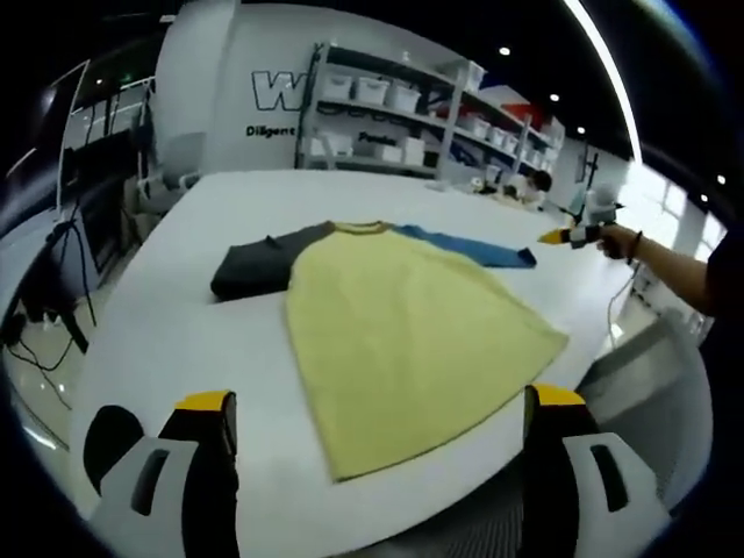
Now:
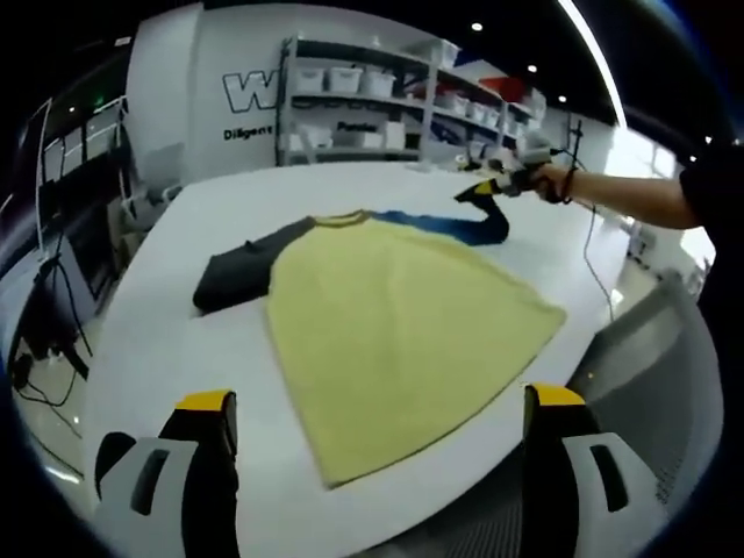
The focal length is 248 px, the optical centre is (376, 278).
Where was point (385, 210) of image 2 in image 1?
[403, 224]
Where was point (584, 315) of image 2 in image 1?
[584, 342]
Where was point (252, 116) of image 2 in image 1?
[277, 116]
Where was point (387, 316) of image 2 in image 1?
[401, 325]
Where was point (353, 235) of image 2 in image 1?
[372, 244]
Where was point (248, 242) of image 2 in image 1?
[268, 237]
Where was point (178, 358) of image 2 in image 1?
[189, 341]
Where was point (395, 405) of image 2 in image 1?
[405, 408]
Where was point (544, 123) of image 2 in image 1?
[561, 153]
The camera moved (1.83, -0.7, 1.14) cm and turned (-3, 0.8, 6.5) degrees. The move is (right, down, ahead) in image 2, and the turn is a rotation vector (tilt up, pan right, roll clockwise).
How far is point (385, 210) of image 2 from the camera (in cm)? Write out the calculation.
Same point in image 1: (403, 224)
Lens distortion: small
Without the rotation = (403, 224) rotated by (3, -0.8, -6.5) degrees = (393, 208)
Disparity in x = 393 − 385 = 8 px, too small to triangulate
Estimated depth ≈ 55.5 cm
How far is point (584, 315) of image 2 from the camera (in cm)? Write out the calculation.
Same point in image 1: (584, 342)
Lens distortion: too large to triangulate
Estimated depth ≈ 29.6 cm
